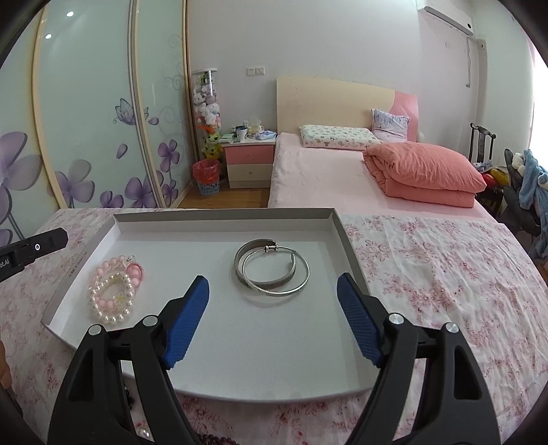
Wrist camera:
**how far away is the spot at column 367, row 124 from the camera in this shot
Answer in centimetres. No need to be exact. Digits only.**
177

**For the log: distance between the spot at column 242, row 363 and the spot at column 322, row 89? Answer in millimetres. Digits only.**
2077

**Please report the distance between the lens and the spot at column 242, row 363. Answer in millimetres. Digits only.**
137

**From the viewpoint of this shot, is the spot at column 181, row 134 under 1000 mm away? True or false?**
false

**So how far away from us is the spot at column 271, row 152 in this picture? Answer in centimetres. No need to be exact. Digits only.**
175

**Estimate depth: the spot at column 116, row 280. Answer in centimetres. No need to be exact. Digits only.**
19

